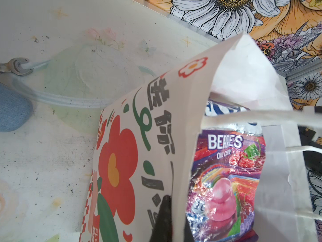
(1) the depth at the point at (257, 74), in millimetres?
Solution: 127 mm.
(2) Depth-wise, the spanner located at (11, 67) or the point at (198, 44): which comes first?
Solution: The spanner located at (11, 67).
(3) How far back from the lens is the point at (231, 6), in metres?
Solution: 0.444 m.
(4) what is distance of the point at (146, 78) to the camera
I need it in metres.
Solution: 0.381 m.
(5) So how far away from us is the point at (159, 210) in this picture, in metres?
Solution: 0.080 m.
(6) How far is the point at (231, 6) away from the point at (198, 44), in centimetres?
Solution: 14.2 cm.
